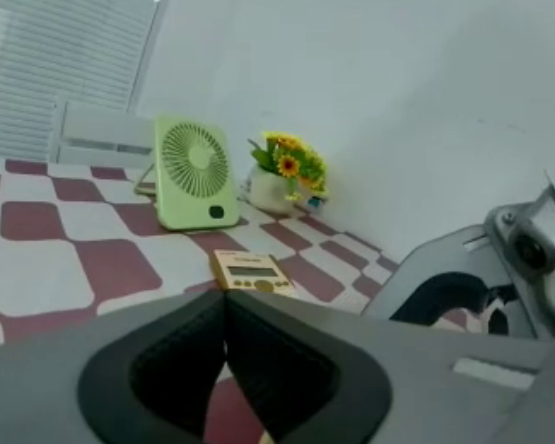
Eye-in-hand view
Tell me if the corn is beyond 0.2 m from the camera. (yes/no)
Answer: I'd need a view that shows the corn, and this one doesn't.
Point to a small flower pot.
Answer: (287, 171)
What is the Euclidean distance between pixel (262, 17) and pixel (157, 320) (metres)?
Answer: 0.937 m
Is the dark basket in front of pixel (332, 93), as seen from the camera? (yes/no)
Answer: This image doesn't seem to have a dark basket in it.
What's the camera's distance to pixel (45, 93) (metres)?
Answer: 0.464 m
